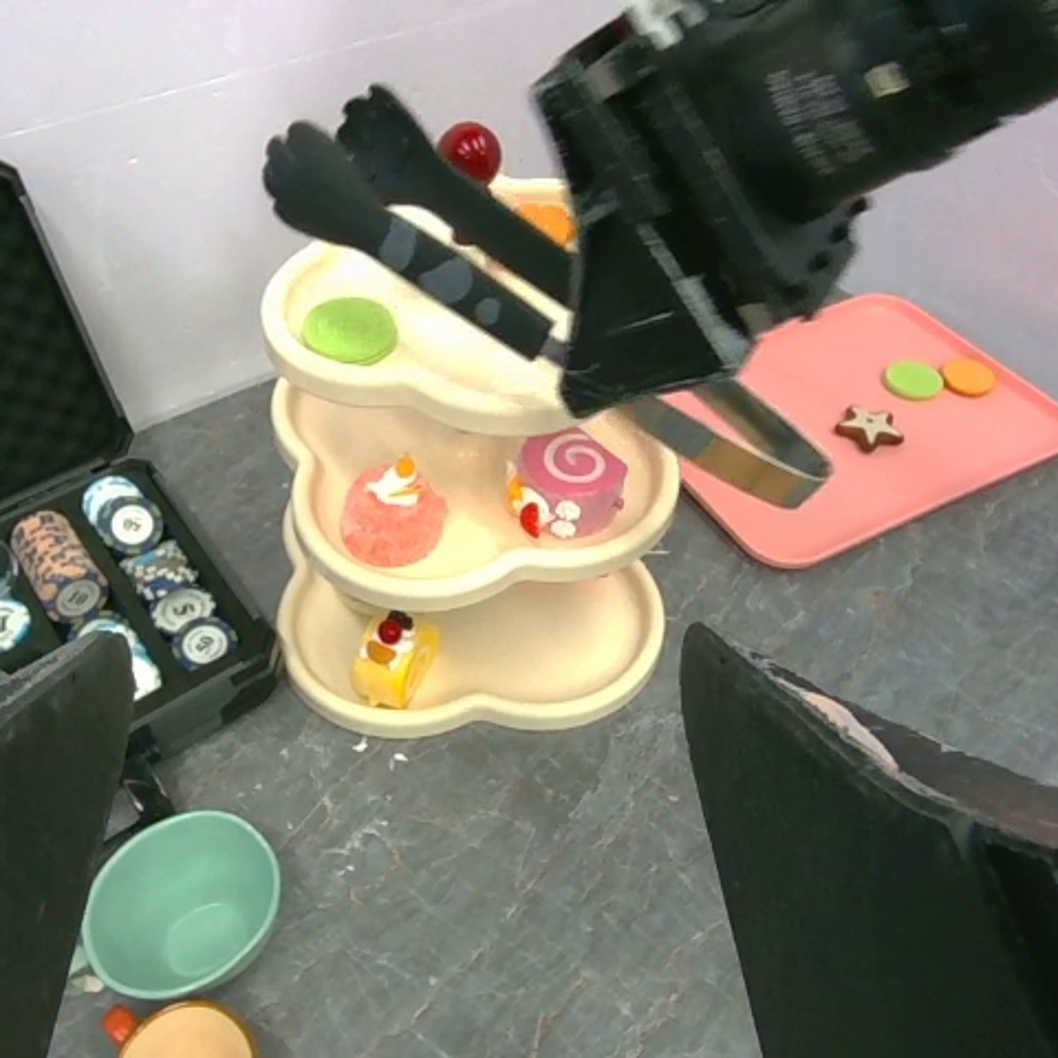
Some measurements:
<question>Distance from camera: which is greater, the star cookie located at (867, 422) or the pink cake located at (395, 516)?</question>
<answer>The star cookie, by depth.</answer>
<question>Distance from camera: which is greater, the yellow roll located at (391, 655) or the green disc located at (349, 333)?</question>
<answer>The yellow roll, by depth.</answer>
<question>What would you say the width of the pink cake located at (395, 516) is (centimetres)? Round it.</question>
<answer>Best guess: 6 centimetres.</answer>
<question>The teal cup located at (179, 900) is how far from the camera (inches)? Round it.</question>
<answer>It's roughly 20 inches from the lens.</answer>
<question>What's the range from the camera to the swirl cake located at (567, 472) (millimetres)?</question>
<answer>500 millimetres, roughly.</answer>
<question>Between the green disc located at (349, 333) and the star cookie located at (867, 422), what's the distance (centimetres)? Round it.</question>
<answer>Estimated: 47 centimetres.</answer>
